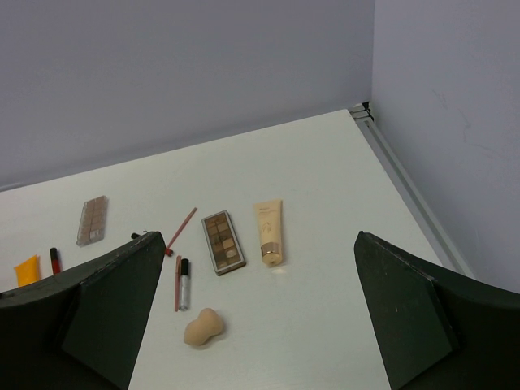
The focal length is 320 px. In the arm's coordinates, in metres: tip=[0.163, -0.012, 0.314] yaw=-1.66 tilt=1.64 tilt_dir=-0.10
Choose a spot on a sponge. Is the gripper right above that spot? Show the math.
Sponge: pixel (203, 327)
Going straight down, the gripper lands: below the image
Gap right in the image ~ -0.140 m
Gap up in the image ~ 0.086 m
Image right, in the arm's axes = (cos(yaw), sin(yaw)) = (cos(-1.66), sin(-1.66)) = (-0.089, -0.996)
Image up, in the arm's axes = (-sin(yaw), cos(yaw)) = (0.996, -0.089)
Move = gap right * image right + gap up * image up = -0.140 * (-0.089, -0.996) + 0.086 * (0.996, -0.089) = (0.098, 0.132) m
Target = tip + move = (0.163, -0.012) + (0.098, 0.132) = (0.261, 0.120) m
Length of the move = sqrt(0.098**2 + 0.132**2) = 0.164 m
Lined up (within 0.02 m)? 0.164 >= 0.02, so no
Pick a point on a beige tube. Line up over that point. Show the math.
Beige tube: pixel (269, 230)
Going straight down, the gripper lands: below the image
Gap right in the image ~ -0.048 m
Gap up in the image ~ 0.240 m
Image right, in the arm's axes = (cos(yaw), sin(yaw)) = (cos(-1.66), sin(-1.66)) = (-0.089, -0.996)
Image up, in the arm's axes = (-sin(yaw), cos(yaw)) = (0.996, -0.089)
Move = gap right * image right + gap up * image up = -0.048 * (-0.089, -0.996) + 0.240 * (0.996, -0.089) = (0.243, 0.026) m
Target = tip + move = (0.163, -0.012) + (0.243, 0.026) = (0.406, 0.014) m
Length of the move = sqrt(0.243**2 + 0.026**2) = 0.244 m
Lined up already (within 0.02 m)? 0.244 >= 0.02, so no
